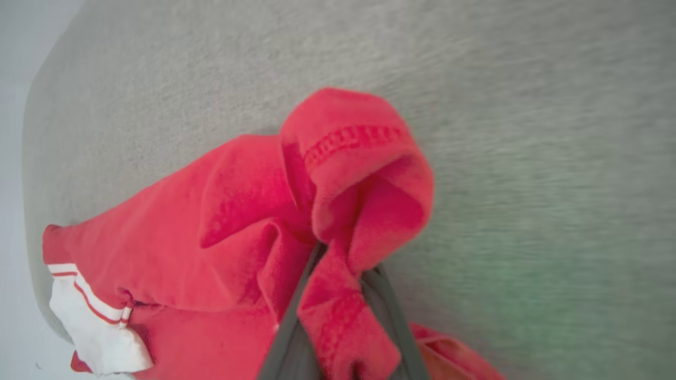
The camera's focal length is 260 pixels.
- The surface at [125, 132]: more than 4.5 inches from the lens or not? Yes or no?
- yes
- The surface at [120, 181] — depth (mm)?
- ~233 millimetres
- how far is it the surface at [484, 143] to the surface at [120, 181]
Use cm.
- ~28.7 centimetres
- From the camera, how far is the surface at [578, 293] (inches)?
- ~3.6 inches
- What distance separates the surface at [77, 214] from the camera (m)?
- ~0.287 metres
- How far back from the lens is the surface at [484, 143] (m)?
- ~0.105 metres
